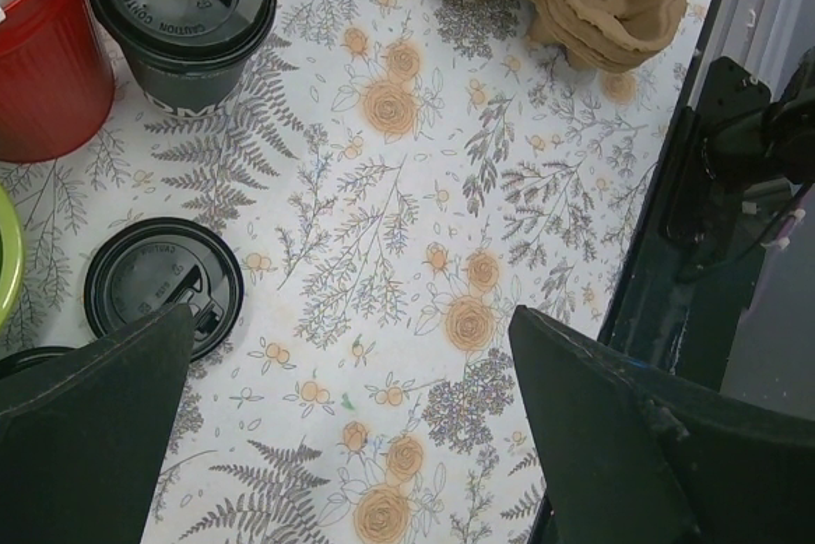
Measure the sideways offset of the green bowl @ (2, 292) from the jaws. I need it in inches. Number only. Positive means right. -6.5
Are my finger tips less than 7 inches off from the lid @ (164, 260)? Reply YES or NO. NO
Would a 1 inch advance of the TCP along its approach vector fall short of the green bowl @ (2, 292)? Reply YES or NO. YES
